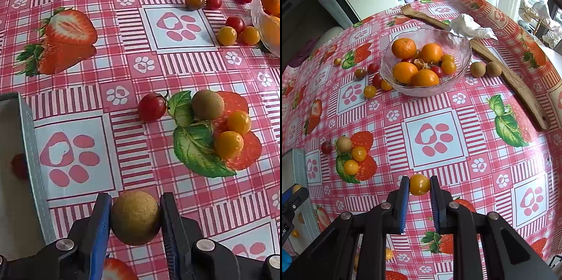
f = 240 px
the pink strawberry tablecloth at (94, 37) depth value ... 218 millimeters.
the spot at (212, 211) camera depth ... 182 millimeters.
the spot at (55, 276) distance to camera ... 62 millimeters.
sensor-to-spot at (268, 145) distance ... 205 millimeters.
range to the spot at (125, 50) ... 217 millimeters.
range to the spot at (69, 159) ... 182 millimeters.
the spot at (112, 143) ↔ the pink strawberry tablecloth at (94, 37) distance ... 111 millimeters.
